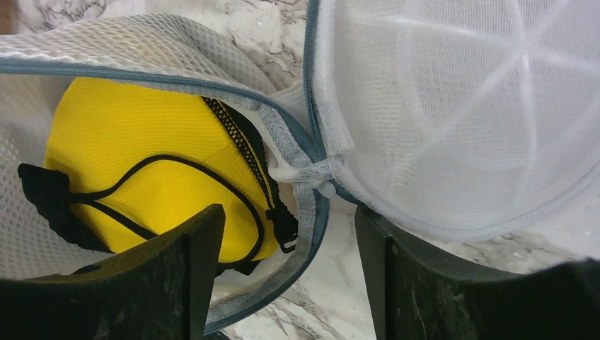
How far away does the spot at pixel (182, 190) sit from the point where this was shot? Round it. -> 16cm
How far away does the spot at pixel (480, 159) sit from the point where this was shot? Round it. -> 14cm
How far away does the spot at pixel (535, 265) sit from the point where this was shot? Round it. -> 17cm
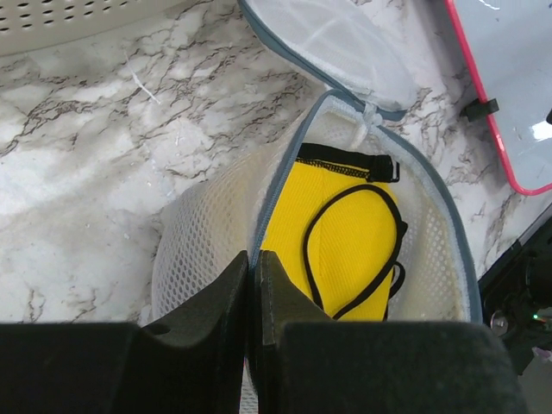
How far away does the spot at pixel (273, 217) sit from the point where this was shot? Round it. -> 21cm
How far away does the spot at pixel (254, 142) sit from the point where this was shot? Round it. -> 29cm
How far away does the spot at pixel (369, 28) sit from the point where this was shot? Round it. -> 28cm
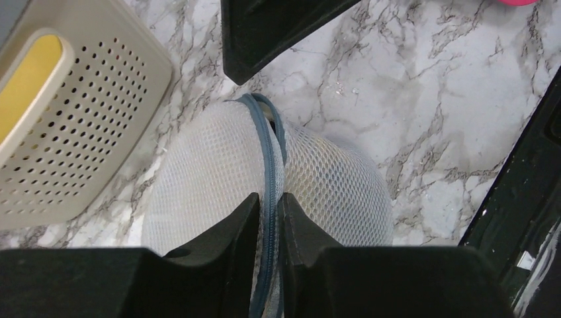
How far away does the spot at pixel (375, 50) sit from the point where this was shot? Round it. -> 31cm
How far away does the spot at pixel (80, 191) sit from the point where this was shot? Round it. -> 29cm
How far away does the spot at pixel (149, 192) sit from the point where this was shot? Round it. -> 31cm
